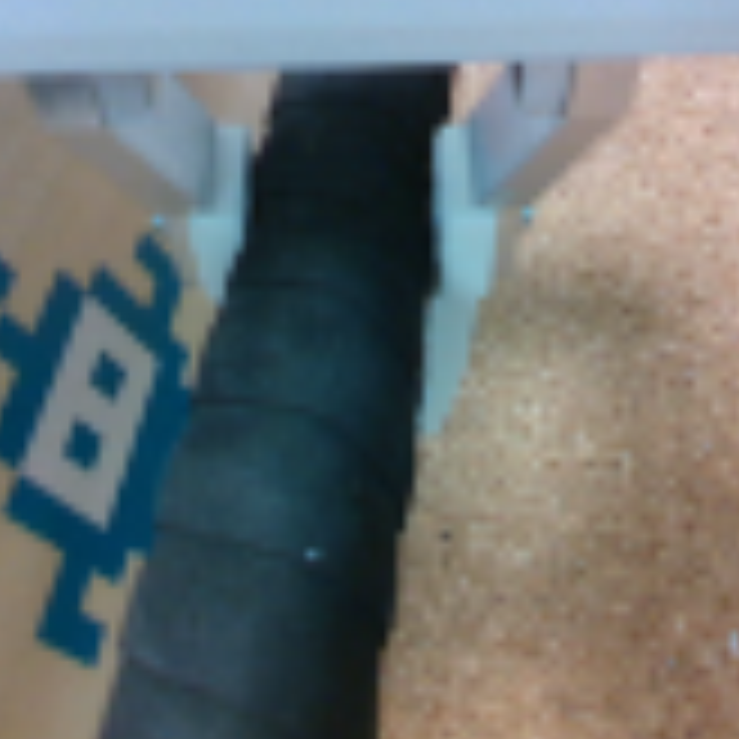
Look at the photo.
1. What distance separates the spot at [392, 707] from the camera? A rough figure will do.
Estimated at 25 cm.
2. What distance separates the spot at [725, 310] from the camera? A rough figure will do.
Estimated at 28 cm.
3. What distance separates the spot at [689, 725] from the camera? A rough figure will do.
Estimated at 22 cm.
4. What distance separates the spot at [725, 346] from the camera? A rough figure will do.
Estimated at 27 cm.
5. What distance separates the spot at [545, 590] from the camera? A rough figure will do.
Estimated at 25 cm.
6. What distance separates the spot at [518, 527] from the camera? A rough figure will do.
Estimated at 27 cm.
